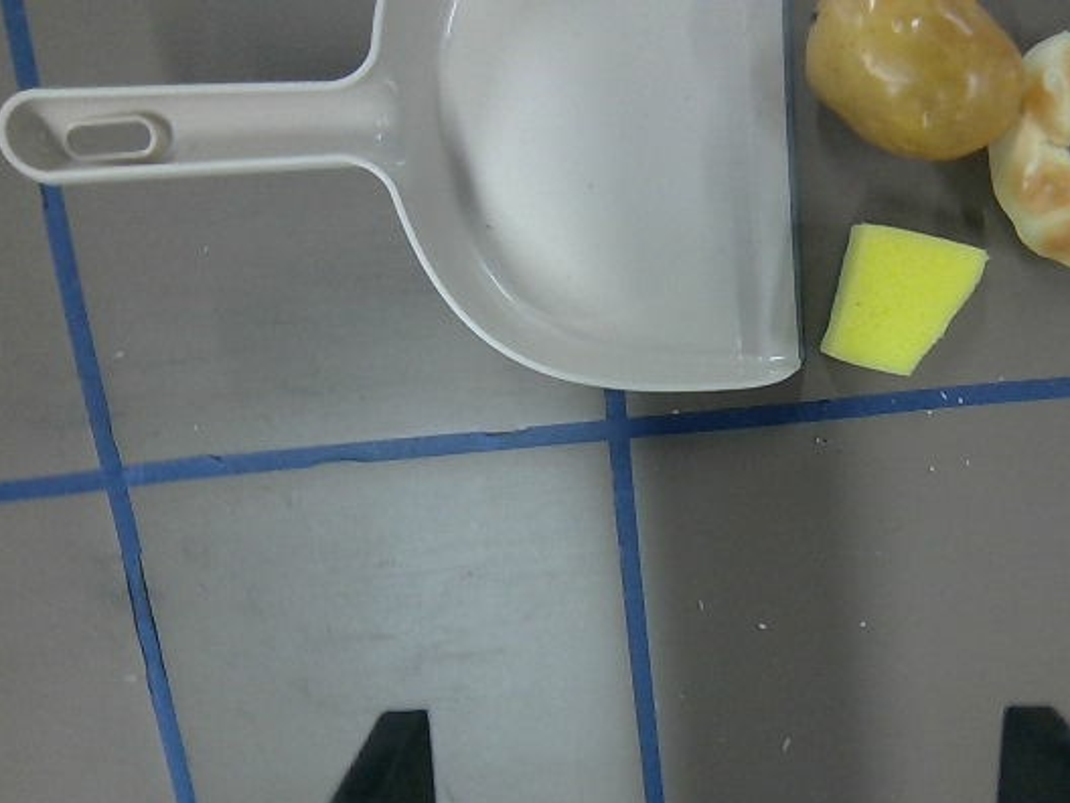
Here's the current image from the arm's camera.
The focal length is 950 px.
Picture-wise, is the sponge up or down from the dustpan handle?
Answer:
down
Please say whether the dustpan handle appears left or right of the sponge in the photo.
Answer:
left
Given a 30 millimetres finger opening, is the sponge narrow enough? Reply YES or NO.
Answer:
NO
